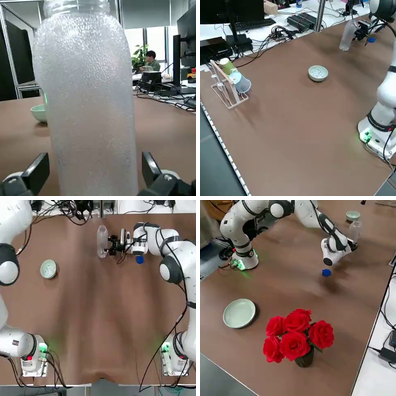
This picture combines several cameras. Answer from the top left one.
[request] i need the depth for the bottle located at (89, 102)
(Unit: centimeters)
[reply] The distance from the camera to the bottle located at (89, 102) is 12.0 centimeters.
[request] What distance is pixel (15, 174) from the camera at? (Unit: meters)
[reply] Pixel (15, 174) appears at a camera distance of 0.106 meters.
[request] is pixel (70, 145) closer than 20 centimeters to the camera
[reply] yes
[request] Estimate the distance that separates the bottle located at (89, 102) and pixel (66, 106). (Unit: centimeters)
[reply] Measured point to point, the bottle located at (89, 102) and pixel (66, 106) are 1.7 centimeters apart.
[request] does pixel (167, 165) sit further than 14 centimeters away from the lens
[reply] yes
